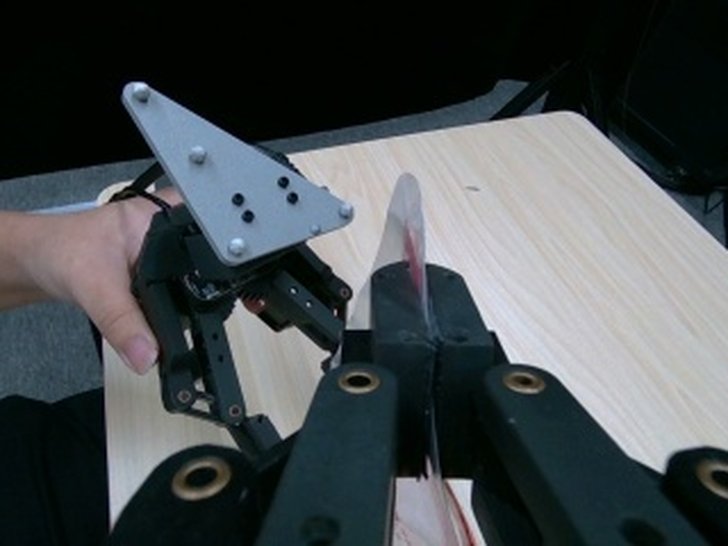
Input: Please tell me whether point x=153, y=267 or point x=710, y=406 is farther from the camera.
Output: Point x=710, y=406.
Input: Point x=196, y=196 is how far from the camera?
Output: About 17.6 cm.
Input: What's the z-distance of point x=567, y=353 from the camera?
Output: About 41.2 cm.
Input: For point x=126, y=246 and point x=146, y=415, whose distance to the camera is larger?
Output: Point x=146, y=415.
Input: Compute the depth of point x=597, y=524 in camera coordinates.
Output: About 4.6 cm.
